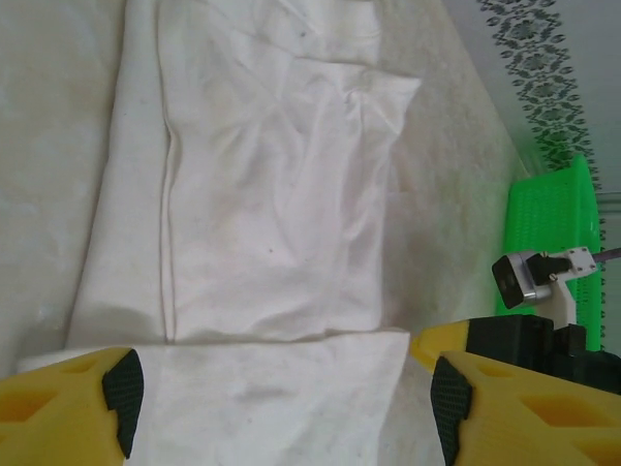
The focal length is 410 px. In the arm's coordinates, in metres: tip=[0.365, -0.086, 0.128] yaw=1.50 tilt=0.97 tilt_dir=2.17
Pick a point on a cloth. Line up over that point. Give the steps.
Cloth: at (298, 403)
Where the gripper would land: (78, 316)
Offset right in the image ≈ 0.128 m
Offset up in the image ≈ -0.064 m
Image right, in the arm's axes = (cos(yaw), sin(yaw)) = (cos(1.50), sin(1.50)) = (0.071, 0.997)
Image up, in the arm's axes = (-sin(yaw), cos(yaw)) = (-0.997, 0.071)
Move = offset right × image right + offset up × image up = 0.128 × (0.071, 0.997) + (-0.064) × (-0.997, 0.071) = (0.073, 0.123) m
New position = tip + move = (0.365, -0.086) + (0.073, 0.123) = (0.438, 0.037) m
Length of the move = √(0.073² + 0.123²) = 0.143 m
Lined up before moving (within 0.02 m)? 0.143 ≥ 0.02, so no
